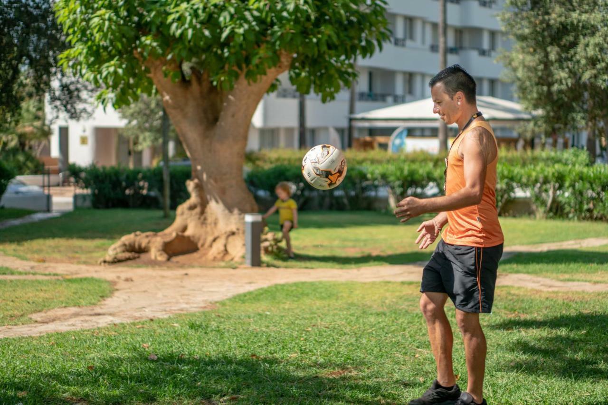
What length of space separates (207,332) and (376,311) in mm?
1997

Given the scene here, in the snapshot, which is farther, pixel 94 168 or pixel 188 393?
pixel 94 168

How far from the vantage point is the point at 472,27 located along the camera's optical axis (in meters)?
47.2

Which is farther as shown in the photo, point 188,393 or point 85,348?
point 85,348

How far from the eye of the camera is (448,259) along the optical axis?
4.66 metres

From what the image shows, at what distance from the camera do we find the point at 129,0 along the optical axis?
1086 cm

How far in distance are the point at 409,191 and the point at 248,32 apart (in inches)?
437

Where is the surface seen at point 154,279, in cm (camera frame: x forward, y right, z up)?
(1049, -208, -107)

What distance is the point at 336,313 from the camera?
309 inches

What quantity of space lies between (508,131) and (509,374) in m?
43.3

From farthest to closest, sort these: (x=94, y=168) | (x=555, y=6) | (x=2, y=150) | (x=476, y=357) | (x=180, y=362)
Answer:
1. (x=2, y=150)
2. (x=94, y=168)
3. (x=555, y=6)
4. (x=180, y=362)
5. (x=476, y=357)

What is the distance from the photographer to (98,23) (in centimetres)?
1063

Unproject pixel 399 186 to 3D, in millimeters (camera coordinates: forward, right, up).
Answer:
(20656, 2601, 428)

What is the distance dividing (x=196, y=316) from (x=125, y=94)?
210 inches

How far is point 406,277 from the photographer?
35.6 feet

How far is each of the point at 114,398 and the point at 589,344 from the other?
3.84 m

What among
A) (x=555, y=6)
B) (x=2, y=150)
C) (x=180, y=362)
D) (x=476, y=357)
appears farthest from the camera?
(x=2, y=150)

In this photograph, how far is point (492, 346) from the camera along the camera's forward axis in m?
6.33

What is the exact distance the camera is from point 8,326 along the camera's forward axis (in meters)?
7.11

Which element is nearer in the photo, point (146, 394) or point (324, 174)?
point (146, 394)

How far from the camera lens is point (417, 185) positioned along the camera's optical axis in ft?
67.5

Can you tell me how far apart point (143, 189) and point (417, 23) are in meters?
26.2

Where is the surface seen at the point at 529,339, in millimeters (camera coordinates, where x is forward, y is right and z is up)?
(6488, 1933, -1178)
